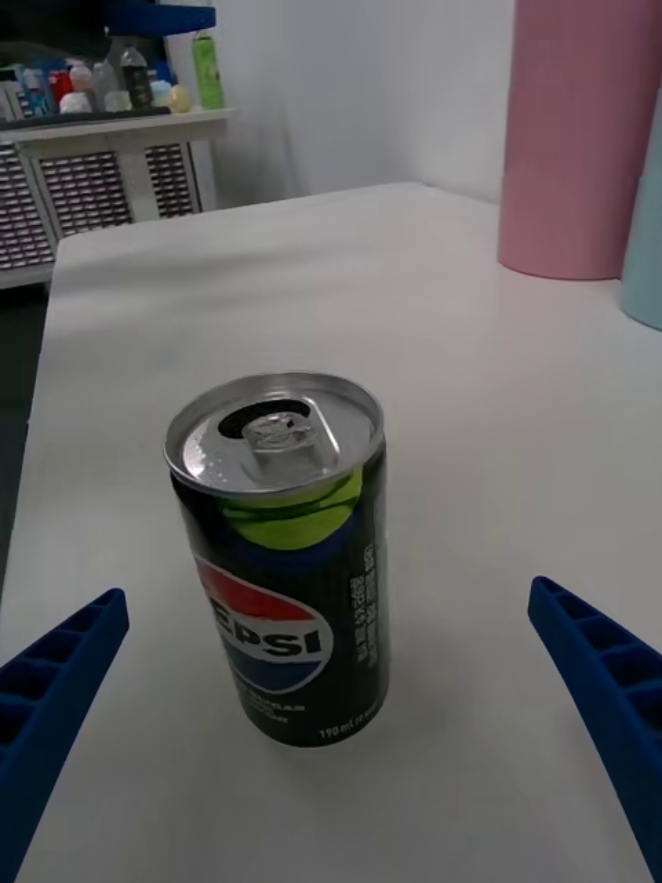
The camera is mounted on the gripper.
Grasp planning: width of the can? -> Probably around 4.9 cm.
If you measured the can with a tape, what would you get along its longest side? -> It measures roughly 11.1 cm.
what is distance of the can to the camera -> 11.8 cm or so.
